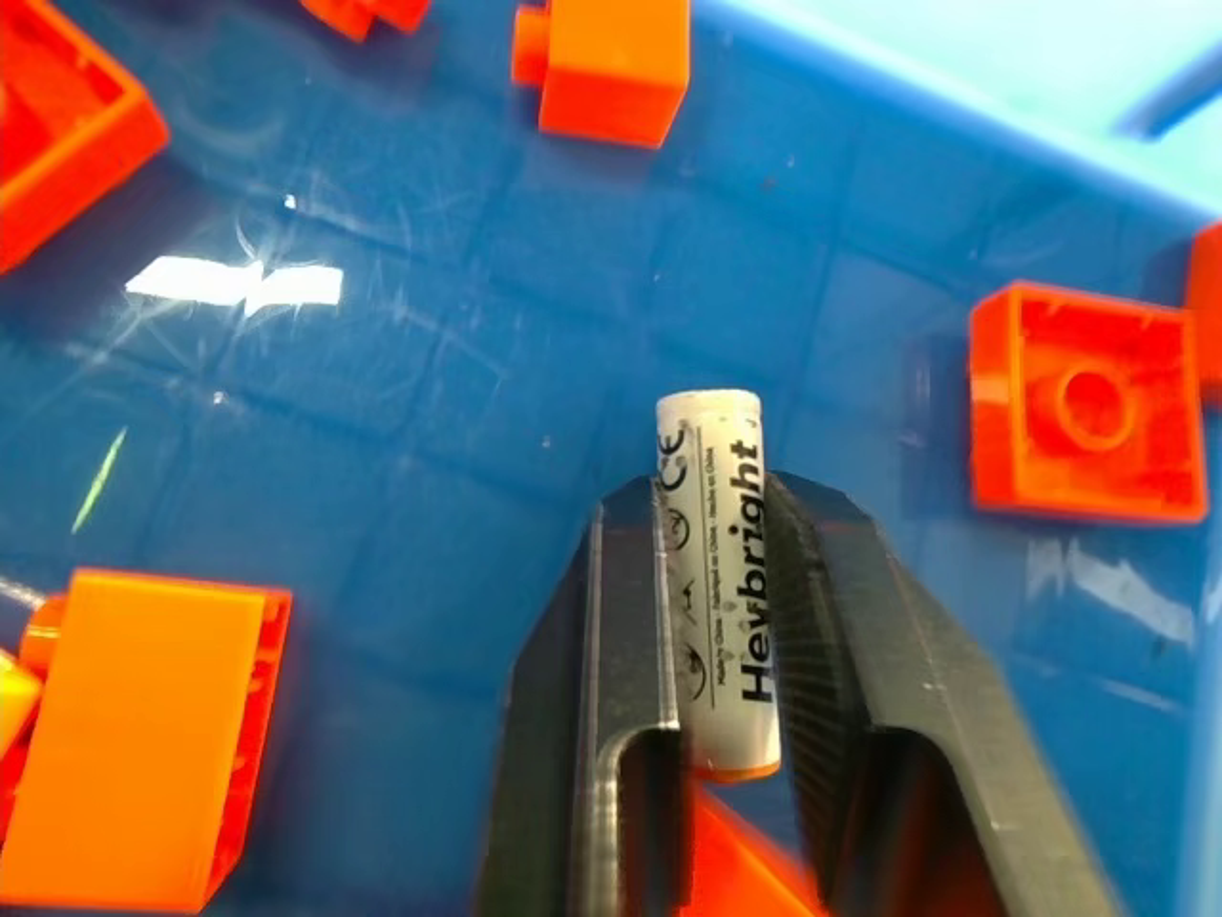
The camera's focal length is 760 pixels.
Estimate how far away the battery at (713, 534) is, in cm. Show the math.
True size ≈ 4.9 cm
Edge pixels: (705, 390), (727, 779)
Size in pixels = √((727 - 705)² + (779 - 390)²) = 390 px
Distance = focal length · true size / size in pixels = 760 · 4.9 / 390 = 9.5 cm
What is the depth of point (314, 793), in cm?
10.8
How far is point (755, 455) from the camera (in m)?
0.10
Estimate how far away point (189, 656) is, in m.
0.09
